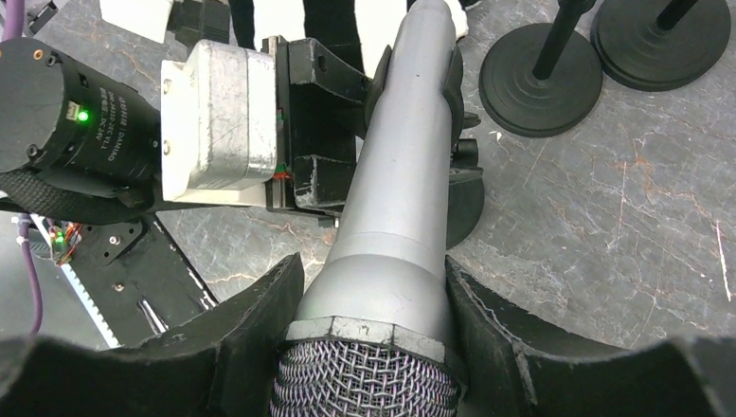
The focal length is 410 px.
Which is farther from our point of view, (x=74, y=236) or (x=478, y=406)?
(x=74, y=236)

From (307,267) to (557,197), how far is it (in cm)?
25.4

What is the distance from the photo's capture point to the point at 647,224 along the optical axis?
1.186ft

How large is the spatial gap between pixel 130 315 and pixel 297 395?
0.457 metres

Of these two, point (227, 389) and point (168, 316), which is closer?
point (227, 389)

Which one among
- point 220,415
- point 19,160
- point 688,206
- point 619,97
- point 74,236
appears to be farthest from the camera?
point 74,236

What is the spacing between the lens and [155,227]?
46.3 centimetres

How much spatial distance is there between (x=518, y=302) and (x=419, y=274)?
311 millimetres

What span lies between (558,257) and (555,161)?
0.296ft

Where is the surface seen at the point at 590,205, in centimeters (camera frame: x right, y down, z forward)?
(20.6, -0.3, 37.4)

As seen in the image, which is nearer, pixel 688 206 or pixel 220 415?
pixel 220 415

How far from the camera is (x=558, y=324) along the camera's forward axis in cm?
36.5

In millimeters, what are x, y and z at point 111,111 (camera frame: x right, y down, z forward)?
(-110, -41, 176)

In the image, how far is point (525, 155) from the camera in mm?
392

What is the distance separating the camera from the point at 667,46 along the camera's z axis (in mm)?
362

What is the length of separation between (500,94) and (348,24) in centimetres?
16.7

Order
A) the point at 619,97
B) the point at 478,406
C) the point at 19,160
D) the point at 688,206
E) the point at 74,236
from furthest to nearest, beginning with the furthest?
1. the point at 74,236
2. the point at 619,97
3. the point at 688,206
4. the point at 19,160
5. the point at 478,406

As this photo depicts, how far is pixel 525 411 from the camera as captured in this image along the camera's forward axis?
65 millimetres

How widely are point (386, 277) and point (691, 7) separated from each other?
1.310 ft

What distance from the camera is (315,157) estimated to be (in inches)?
6.95

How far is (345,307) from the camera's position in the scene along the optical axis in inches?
3.39

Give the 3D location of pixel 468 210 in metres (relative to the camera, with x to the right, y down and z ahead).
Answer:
(0.095, 0.002, 0.385)

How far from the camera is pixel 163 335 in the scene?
79 mm
